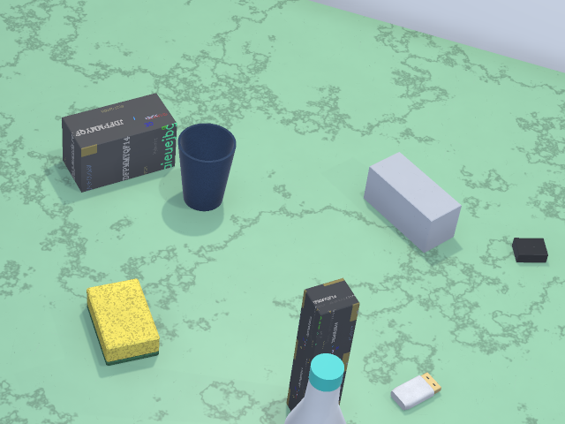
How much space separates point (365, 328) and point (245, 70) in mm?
467

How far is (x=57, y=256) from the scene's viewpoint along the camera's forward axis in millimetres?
1610

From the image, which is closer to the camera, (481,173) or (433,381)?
(433,381)

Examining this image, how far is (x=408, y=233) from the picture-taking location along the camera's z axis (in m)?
1.68

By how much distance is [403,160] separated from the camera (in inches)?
66.97

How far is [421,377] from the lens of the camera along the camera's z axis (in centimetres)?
151.9

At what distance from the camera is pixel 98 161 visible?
1664 millimetres

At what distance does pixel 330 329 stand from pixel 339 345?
0.03 metres

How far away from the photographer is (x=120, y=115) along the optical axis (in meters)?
1.69

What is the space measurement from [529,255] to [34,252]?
1.913ft

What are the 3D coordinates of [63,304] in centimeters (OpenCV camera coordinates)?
(-24.5, 10.3, 156.0)

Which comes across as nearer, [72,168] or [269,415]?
[269,415]

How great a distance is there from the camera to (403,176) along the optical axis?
168.1 cm

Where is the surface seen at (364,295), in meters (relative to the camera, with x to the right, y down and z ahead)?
(0.094, 0.096, 1.612)

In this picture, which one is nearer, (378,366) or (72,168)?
(378,366)

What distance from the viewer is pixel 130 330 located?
4.928 ft

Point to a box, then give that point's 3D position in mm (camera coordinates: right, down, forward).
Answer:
(322, 332), at (39, 118, 1362)

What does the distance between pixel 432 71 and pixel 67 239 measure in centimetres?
58.4
